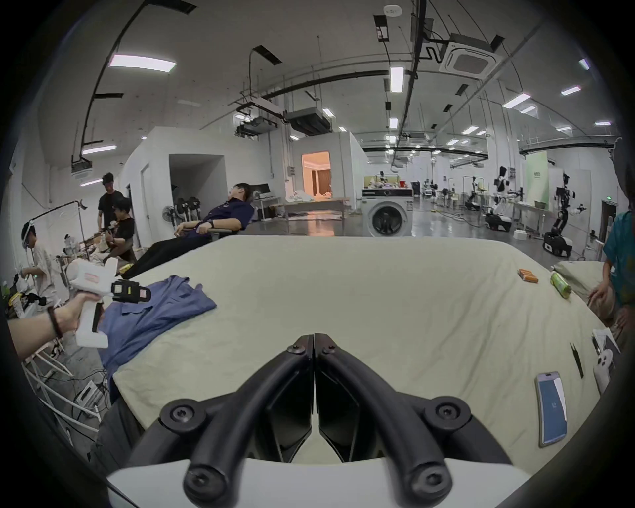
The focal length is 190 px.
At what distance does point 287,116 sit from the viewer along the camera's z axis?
16.438ft

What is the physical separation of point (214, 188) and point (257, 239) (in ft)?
17.984

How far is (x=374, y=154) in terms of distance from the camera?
7227mm

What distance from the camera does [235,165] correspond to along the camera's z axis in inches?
209.72

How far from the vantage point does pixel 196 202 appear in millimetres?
3811

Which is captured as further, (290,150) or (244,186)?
(290,150)

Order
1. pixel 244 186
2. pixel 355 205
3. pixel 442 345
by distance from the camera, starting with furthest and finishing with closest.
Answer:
1. pixel 355 205
2. pixel 244 186
3. pixel 442 345

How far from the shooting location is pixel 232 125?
210.30 inches

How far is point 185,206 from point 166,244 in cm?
284.0

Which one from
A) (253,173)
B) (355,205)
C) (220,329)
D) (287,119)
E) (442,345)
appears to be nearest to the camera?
(442,345)

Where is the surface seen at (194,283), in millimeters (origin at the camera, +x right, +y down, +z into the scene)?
(-486, 114, 639)

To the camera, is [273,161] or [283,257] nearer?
[283,257]

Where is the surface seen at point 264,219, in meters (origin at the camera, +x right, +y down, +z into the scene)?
(-1.826, -1.193, 6.218)

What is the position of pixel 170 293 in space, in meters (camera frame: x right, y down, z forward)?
(-0.518, 0.136, 0.524)

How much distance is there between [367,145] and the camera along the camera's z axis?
7344 millimetres

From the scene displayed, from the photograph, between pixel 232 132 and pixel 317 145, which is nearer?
pixel 232 132

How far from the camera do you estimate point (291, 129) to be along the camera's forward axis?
21.416 feet

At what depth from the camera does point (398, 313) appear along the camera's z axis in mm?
411

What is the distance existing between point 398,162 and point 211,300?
8.544 meters

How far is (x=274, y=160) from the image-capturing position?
6.467 m

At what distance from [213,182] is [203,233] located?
5.220 meters

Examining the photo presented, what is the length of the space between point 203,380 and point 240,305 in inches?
10.02

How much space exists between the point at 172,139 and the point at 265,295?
5.371 metres
